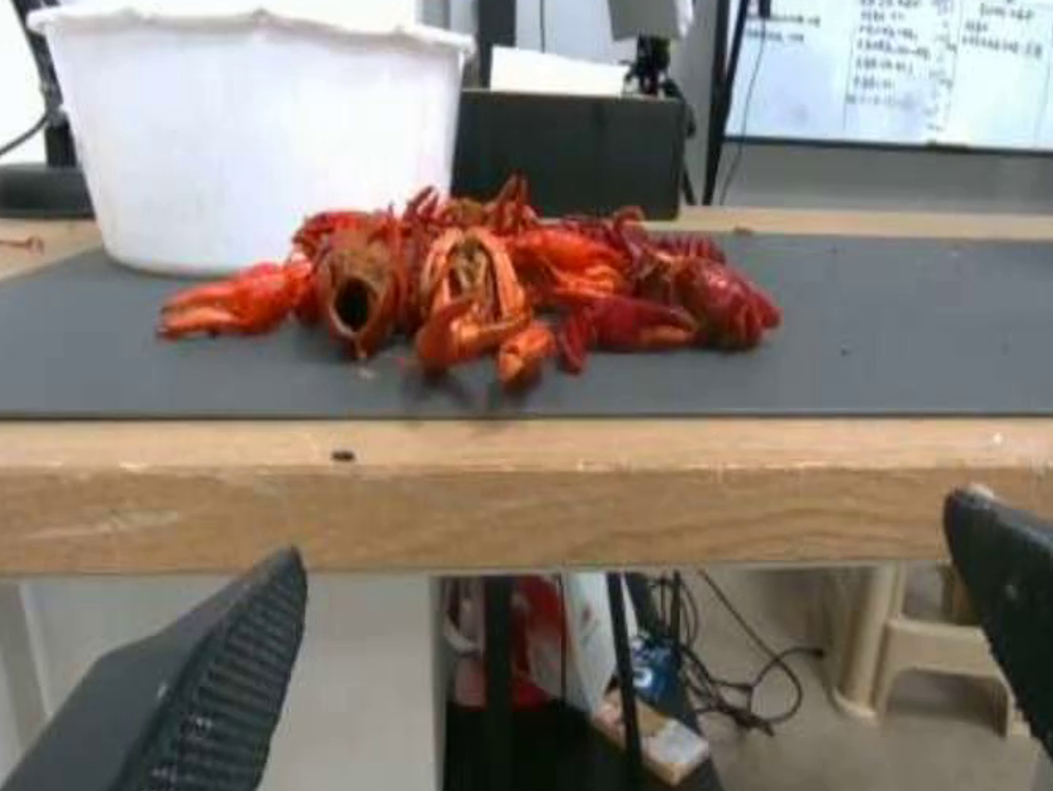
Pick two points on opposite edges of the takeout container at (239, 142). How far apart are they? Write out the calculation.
Real size ≈ 18.6 cm
Opposite edges: (76, 139), (452, 146)
Size in the image = √((452 - 76)² + (146 - 139)²) = 376 px
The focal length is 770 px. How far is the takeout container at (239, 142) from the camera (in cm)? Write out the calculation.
Distance = focal length · real size / size in the image = 770 · 18.6 / 376 = 38.1 cm
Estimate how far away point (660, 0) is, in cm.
133.3
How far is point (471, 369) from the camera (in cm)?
25.4
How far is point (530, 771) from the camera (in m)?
1.220
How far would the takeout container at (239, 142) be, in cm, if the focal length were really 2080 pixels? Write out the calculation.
Distance = focal length · real size / size in the image = 2080 · 18.6 / 376 = 102.9 cm
